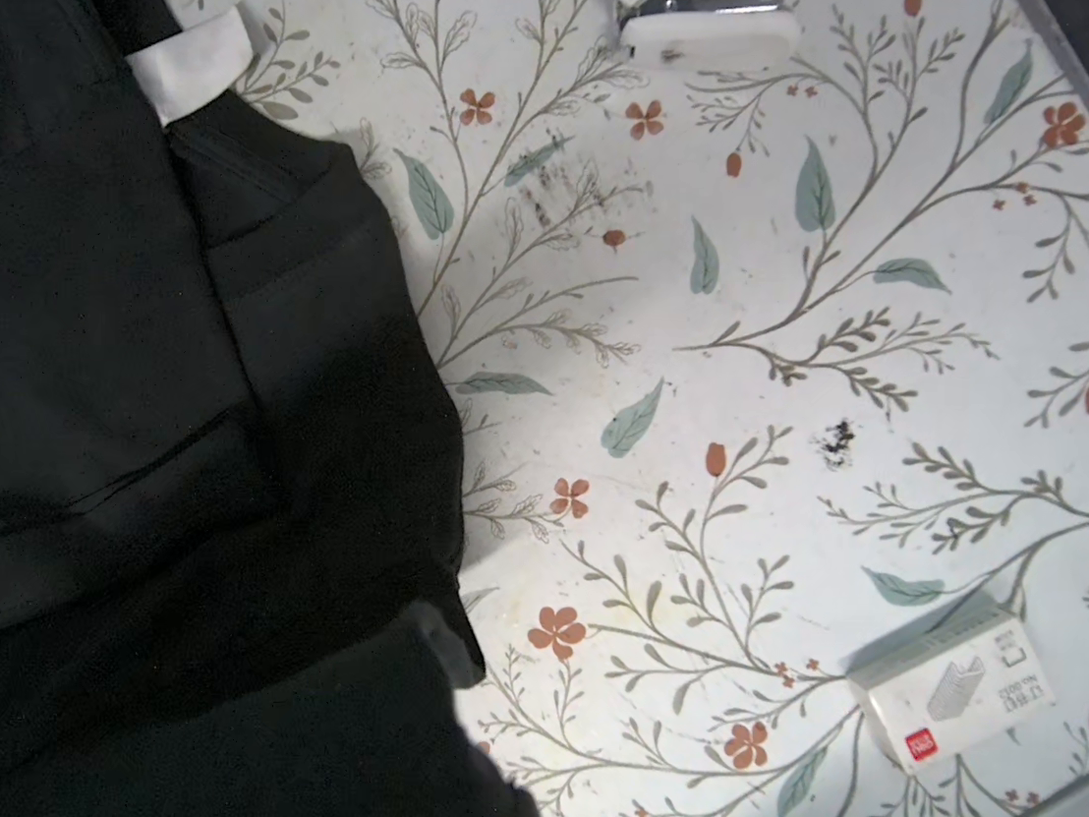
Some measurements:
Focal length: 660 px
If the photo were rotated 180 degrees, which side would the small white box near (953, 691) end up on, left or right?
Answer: left
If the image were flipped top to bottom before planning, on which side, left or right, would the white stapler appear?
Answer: right
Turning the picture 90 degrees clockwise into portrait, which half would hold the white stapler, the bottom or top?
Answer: bottom
